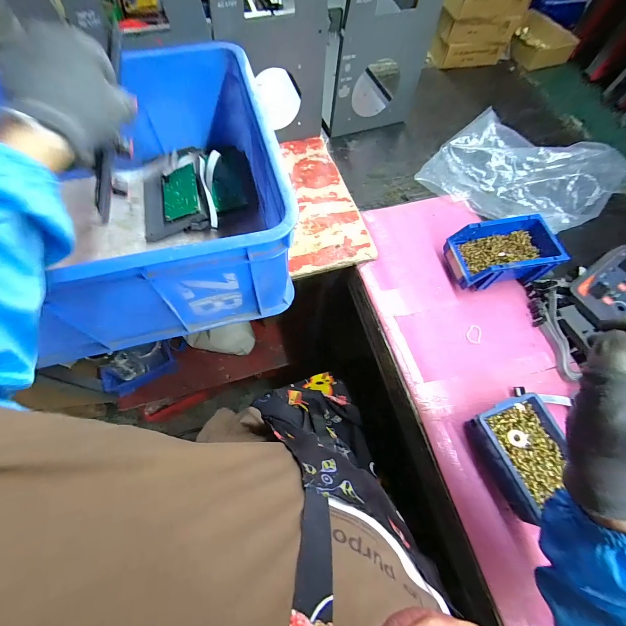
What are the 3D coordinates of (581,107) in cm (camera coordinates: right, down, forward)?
(70.7, -54.5, 84.3)

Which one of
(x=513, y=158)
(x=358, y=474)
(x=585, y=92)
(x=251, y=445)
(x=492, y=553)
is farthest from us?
(x=585, y=92)

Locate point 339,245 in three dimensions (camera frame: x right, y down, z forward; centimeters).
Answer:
(4.8, -12.7, 57.4)

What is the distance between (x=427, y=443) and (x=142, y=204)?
67.1cm

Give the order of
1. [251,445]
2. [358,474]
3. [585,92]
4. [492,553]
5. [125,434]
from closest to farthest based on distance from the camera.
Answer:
1. [125,434]
2. [251,445]
3. [358,474]
4. [492,553]
5. [585,92]

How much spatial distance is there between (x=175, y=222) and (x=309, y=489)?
495 millimetres

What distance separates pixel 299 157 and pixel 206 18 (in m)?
0.27

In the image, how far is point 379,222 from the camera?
62.5cm

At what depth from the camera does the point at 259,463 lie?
24.0 cm

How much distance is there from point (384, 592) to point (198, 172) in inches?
24.37

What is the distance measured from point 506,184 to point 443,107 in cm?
29.9

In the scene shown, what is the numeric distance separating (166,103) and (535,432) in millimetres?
793

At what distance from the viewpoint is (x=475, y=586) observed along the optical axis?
0.40 m

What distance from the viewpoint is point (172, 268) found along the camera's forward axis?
34.3 centimetres

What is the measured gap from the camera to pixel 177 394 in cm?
100.6

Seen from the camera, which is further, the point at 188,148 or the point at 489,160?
the point at 489,160

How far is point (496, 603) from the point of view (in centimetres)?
37.0

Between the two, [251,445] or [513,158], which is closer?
[251,445]

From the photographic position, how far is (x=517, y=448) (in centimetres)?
41.7

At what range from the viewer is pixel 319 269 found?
55.6cm

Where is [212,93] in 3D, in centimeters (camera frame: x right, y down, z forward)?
(-18.5, -39.8, 54.6)

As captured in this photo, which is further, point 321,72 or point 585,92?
point 585,92

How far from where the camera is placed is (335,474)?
0.873 ft
